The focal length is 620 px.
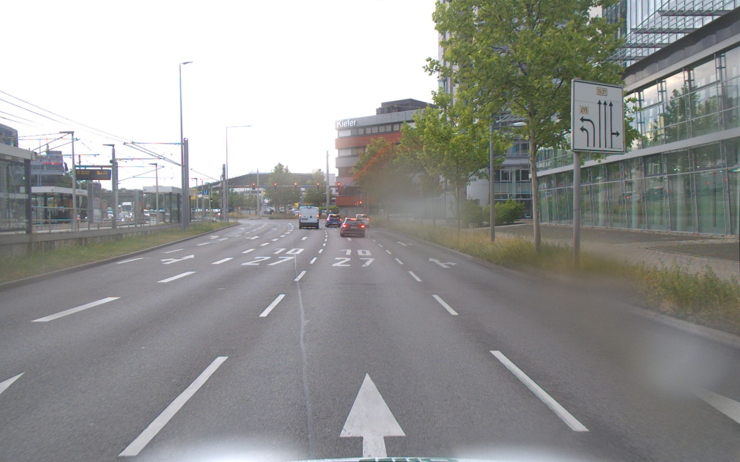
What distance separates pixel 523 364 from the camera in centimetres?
685

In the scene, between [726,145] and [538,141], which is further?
[726,145]

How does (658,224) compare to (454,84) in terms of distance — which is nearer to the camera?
(454,84)

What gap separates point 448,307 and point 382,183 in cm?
6316

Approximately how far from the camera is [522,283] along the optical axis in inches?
643

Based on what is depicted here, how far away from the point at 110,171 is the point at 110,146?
1232mm

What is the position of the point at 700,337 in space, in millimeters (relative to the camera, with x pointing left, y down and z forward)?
(-4480, 1447, 8601)

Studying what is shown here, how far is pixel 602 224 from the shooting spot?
42.4 m

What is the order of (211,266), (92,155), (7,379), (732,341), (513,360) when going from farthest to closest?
1. (92,155)
2. (211,266)
3. (732,341)
4. (513,360)
5. (7,379)

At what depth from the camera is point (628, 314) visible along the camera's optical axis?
10.7m

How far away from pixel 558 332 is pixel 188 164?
45.7 meters

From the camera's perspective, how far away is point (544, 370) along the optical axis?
6.60 meters

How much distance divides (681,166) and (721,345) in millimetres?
26610

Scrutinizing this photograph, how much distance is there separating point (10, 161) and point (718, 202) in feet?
97.8

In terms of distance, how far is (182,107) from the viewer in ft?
141

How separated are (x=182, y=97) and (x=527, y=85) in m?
30.5

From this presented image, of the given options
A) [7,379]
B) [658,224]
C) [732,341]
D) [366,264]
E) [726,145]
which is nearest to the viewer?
[7,379]

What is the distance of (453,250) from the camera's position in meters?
30.5

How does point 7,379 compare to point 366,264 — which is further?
point 366,264

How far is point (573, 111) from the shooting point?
1569 cm

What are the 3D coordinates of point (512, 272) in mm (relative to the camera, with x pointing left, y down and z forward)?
(-4246, 1341, 19329)

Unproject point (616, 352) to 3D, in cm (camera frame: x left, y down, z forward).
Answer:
(-293, 145, 758)

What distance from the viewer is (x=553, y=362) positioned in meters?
7.02
